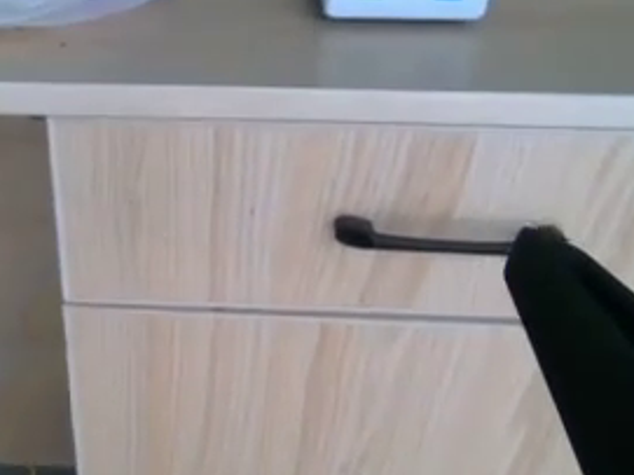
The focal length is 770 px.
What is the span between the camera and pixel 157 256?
44.9cm

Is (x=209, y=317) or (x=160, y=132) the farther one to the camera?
(x=209, y=317)

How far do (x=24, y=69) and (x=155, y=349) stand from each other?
0.201 m

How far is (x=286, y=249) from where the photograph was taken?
458 mm

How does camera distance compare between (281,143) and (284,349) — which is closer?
(281,143)

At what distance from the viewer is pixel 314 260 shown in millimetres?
466

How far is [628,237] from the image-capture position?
0.490 meters

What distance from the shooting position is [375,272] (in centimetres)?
47.8

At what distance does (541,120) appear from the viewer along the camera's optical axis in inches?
16.71

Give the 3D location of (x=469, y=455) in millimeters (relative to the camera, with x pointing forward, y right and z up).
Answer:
(590, 109, -161)

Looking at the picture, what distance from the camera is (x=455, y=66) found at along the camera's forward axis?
1.432ft

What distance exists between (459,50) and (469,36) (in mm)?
27

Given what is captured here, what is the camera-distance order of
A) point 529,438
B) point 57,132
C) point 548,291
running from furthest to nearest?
1. point 529,438
2. point 57,132
3. point 548,291

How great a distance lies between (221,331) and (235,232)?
0.078 meters

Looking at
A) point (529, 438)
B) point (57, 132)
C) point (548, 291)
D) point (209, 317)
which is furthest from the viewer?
point (529, 438)

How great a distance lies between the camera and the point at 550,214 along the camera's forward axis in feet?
1.543

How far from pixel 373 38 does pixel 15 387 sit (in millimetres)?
894

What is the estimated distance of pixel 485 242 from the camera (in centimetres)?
45.9

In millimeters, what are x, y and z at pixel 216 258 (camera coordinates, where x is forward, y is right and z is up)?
(456, -60, -13)

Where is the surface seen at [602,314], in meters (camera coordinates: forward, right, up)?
(0.112, 0.037, -0.011)

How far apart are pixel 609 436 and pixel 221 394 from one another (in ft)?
1.442

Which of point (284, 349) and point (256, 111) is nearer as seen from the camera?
point (256, 111)

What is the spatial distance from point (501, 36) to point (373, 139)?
11.6cm
